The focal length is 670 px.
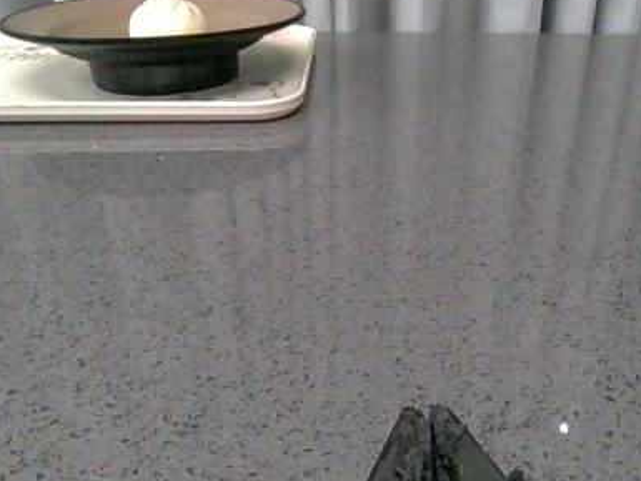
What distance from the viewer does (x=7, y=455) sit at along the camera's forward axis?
18.2cm

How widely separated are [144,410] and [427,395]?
3.33 inches

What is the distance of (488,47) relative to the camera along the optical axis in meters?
0.63

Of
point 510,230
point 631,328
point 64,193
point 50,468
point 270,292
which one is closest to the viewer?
point 50,468

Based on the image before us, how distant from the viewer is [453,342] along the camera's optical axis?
222 mm

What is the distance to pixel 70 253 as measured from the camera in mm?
286

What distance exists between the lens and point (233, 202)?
0.33m

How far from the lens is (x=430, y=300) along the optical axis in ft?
0.81

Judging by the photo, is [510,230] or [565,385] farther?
[510,230]

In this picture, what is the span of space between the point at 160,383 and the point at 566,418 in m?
0.12

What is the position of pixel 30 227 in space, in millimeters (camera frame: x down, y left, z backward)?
(-6, 132, -310)

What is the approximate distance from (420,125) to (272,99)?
0.11 meters

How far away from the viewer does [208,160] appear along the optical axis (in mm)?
380

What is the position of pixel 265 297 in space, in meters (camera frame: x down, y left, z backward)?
(0.021, 0.020, -0.250)

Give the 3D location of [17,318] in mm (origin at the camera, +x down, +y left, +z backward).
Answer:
(28, 109, -243)

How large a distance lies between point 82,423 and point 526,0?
641 millimetres

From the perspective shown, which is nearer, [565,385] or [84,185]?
[565,385]

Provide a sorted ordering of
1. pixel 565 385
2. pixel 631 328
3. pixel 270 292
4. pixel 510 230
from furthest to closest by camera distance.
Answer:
pixel 510 230
pixel 270 292
pixel 631 328
pixel 565 385

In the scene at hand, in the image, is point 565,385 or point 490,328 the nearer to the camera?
point 565,385

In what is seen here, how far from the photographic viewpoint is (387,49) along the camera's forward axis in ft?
2.07

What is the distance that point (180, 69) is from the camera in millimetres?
472

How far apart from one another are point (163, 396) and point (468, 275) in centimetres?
12.7

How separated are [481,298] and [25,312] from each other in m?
0.17
